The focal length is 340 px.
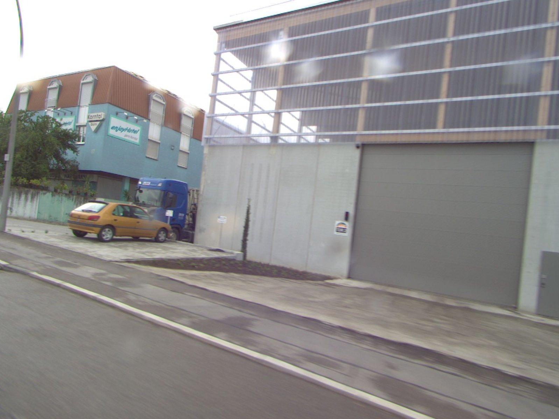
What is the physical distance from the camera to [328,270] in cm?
1610

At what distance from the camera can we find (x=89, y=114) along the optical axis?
2566 centimetres

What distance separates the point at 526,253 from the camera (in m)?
12.9

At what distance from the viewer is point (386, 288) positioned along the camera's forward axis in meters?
14.8

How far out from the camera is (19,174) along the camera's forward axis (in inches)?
813

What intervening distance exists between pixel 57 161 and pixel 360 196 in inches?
815

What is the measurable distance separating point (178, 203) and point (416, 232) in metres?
12.3

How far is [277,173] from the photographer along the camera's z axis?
17744 mm

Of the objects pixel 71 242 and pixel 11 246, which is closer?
pixel 11 246

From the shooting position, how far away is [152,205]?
59.8 ft

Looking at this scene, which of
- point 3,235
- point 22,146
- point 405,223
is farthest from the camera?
point 22,146

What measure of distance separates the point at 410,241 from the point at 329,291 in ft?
17.5

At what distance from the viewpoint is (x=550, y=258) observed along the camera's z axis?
41.3ft

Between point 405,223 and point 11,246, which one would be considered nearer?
point 11,246

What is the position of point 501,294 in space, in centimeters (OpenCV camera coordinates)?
(829, 308, 1338)

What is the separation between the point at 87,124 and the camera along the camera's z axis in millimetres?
25605

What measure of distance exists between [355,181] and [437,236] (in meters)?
4.06

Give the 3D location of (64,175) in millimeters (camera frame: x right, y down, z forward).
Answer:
(-18811, -2843, 29187)

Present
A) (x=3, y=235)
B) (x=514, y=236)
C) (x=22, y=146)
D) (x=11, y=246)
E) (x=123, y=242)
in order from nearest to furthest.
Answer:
(x=11, y=246) < (x=3, y=235) < (x=123, y=242) < (x=514, y=236) < (x=22, y=146)

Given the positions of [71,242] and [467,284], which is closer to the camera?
[71,242]

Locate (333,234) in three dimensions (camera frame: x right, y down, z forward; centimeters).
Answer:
(246, 113, 1617)

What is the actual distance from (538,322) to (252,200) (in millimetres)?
12525

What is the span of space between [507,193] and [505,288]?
3416 millimetres
